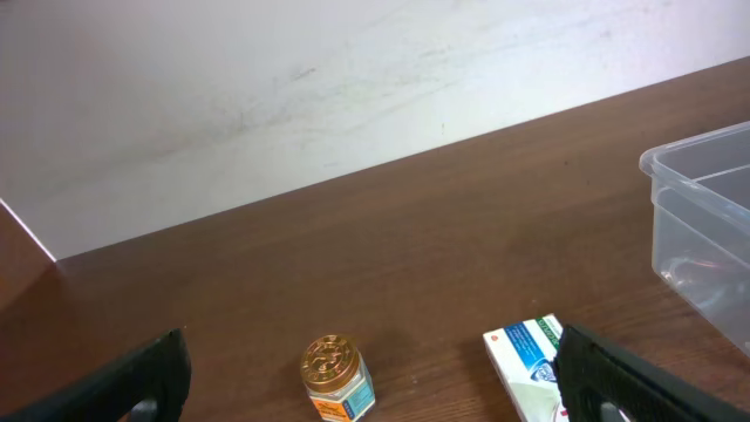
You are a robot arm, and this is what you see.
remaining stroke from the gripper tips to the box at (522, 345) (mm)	112
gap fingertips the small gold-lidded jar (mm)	158
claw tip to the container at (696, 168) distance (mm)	293
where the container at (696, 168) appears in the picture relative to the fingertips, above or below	above
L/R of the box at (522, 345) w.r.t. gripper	right
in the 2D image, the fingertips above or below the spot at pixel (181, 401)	above
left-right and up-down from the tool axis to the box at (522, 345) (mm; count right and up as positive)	95, -113
